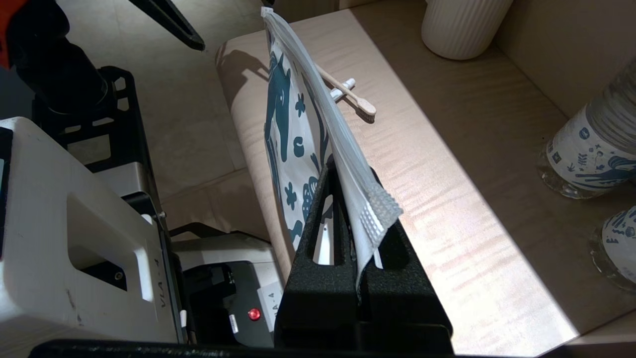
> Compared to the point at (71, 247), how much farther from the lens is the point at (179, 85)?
1129 mm
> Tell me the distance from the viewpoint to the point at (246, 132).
371 mm
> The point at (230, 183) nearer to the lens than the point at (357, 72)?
nope
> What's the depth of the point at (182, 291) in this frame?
445 mm
